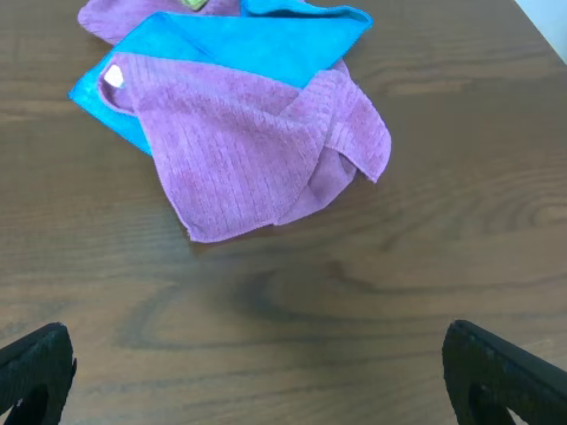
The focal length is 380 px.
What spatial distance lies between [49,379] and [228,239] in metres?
0.24

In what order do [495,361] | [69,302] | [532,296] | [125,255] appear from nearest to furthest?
[495,361]
[69,302]
[125,255]
[532,296]

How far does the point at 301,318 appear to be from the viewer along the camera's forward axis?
30.2cm

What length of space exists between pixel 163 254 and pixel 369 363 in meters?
0.18

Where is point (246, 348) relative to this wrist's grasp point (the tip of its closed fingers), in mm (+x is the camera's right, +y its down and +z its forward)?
(-20, 67, 188)

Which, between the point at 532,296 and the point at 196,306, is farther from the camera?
the point at 532,296

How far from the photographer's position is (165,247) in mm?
306

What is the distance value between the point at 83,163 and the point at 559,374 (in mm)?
348

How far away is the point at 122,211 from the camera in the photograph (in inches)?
12.29

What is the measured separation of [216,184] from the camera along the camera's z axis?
12.90 inches

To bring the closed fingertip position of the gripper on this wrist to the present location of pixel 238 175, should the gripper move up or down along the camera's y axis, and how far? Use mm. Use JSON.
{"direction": "up", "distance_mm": 67}

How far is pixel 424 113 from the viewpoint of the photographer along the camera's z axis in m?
0.43

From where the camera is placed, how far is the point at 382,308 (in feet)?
1.05

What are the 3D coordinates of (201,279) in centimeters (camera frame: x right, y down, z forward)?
(-6.6, 5.3, 30.0)

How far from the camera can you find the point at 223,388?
267 millimetres

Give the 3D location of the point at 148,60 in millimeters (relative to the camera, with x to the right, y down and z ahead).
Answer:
(-128, -143, 350)

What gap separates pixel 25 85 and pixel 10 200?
0.423 ft

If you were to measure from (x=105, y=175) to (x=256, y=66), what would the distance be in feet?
0.58

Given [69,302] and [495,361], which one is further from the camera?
[69,302]

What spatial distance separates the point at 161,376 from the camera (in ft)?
0.86

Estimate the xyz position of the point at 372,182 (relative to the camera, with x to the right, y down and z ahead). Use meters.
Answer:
(0.084, -0.029, 0.375)

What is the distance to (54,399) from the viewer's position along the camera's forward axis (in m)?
0.08

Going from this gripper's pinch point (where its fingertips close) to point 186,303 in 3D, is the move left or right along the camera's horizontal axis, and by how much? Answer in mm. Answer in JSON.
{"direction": "left", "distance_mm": 67}

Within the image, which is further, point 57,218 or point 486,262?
point 486,262

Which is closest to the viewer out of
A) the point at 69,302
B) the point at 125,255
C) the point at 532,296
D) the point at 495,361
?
the point at 495,361

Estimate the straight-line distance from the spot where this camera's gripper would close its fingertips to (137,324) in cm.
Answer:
21.1

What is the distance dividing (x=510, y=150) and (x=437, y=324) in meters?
0.23
